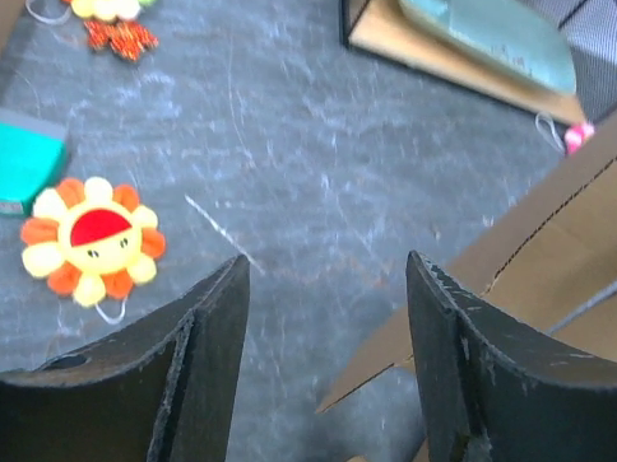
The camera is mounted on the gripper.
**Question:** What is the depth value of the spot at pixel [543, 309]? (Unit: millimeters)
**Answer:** Approximately 249 millimeters.

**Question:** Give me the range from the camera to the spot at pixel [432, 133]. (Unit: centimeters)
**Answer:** 43.1 centimeters or so.

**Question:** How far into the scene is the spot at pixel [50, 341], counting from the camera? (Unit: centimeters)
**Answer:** I'd estimate 24.5 centimeters.

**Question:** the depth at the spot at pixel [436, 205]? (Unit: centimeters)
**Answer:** I'd estimate 38.9 centimeters.

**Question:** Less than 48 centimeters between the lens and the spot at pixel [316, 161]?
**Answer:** yes

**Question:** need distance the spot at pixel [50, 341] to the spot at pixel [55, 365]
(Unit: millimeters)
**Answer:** approx 191 millimeters

